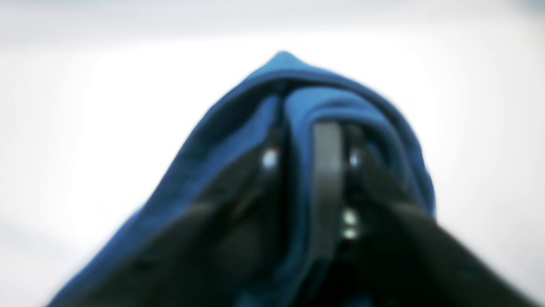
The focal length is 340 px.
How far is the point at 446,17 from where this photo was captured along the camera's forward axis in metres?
0.366

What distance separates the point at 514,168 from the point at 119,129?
0.352m

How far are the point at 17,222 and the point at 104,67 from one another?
0.482 feet

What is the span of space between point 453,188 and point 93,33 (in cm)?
36.5

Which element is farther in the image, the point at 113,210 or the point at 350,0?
the point at 350,0

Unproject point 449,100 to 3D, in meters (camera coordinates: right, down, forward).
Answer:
(0.175, -0.052, 0.318)

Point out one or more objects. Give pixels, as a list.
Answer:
- blue t-shirt (250, 119)

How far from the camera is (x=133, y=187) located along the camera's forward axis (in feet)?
0.901

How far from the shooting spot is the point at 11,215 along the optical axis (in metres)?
0.265

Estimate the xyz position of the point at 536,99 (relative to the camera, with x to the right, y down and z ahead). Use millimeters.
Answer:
(272, -56, 321)

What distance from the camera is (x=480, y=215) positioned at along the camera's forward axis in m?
0.271

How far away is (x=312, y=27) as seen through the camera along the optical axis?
0.356 metres

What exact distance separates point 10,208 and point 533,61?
505 millimetres

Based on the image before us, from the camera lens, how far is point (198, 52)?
0.336 m

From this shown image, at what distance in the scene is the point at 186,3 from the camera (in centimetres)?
36.4

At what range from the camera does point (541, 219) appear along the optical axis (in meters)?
0.268
